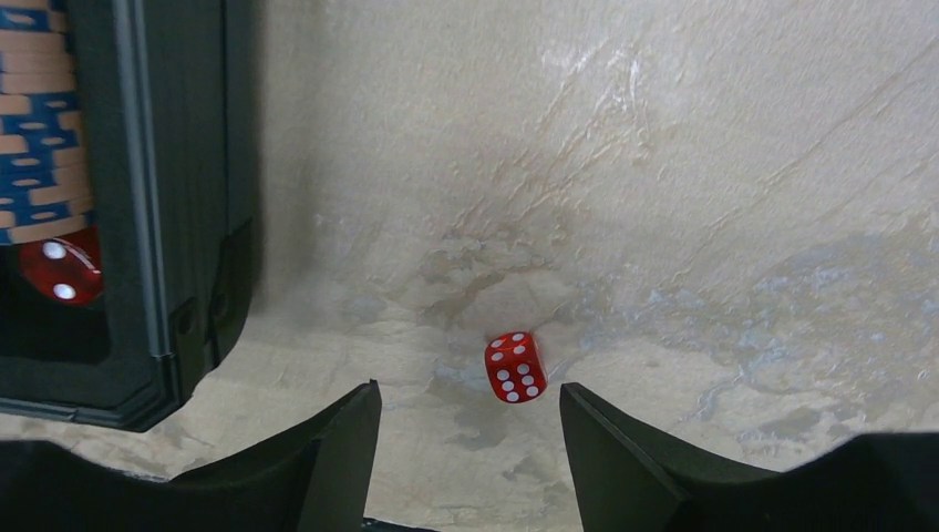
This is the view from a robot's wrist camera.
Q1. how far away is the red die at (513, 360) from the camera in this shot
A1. ~15.5 centimetres

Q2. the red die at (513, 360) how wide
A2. ~1.8 centimetres

